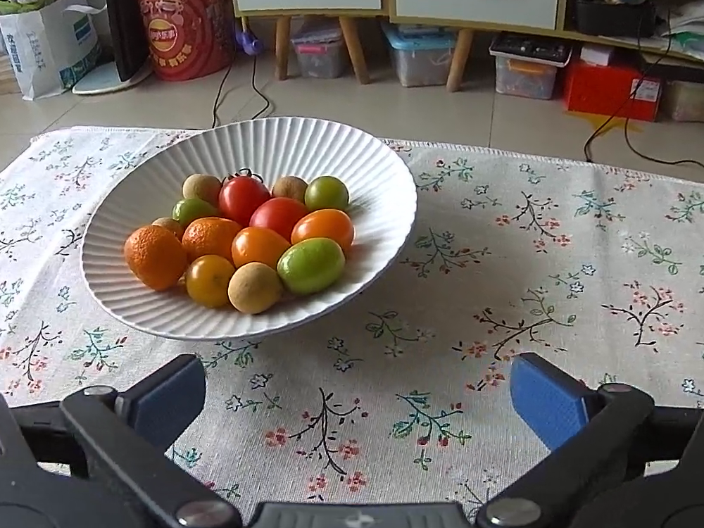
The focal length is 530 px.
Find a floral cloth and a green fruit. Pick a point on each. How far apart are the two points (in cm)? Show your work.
Floral cloth: pixel (672, 288), depth ~ 29.2 cm
Green fruit: pixel (309, 266), depth ~ 25.8 cm
Offset across the image ~ 22.6 cm
Depth offset = 29.2 - 25.8 = 3.4 cm
Straight-line distance = sqrt(offset across the image**2 + depth offset**2) = sqrt(22.6**2 + 3.4**2) = 22.9 cm
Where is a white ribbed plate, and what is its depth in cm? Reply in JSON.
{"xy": [289, 146], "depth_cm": 37.9}
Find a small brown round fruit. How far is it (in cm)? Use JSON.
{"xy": [289, 187], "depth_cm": 33.4}
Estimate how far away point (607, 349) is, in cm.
26.5
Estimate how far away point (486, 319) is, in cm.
29.1
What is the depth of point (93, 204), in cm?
39.4
